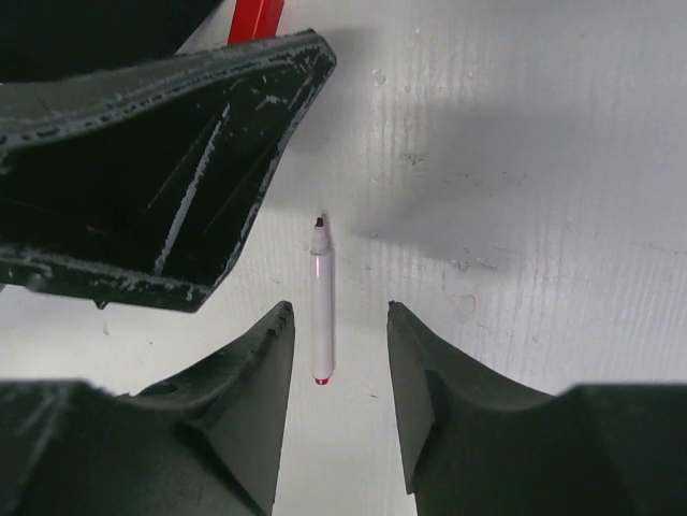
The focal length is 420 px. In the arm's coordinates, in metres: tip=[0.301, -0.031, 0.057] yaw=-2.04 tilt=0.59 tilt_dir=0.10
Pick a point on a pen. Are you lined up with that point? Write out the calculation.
Pen: pixel (320, 249)
Where the gripper would land: (372, 269)
Gap right in the picture ≈ -0.023 m
Gap up in the picture ≈ 0.006 m
Picture right, in the arm's axes = (cos(yaw), sin(yaw)) = (cos(-2.04), sin(-2.04)) = (-0.452, -0.892)
Picture up, in the arm's axes = (-sin(yaw), cos(yaw)) = (0.892, -0.452)
Move = gap right · picture right + gap up · picture up = -0.023 · (-0.452, -0.892) + 0.006 · (0.892, -0.452) = (0.016, 0.018) m
Goal = tip + move = (0.301, -0.031) + (0.016, 0.018) = (0.317, -0.013) m
Distance to move = √(0.016² + 0.018²) = 0.024 m
Lined up (within 0.02 m)? 0.024 ≥ 0.02, so no
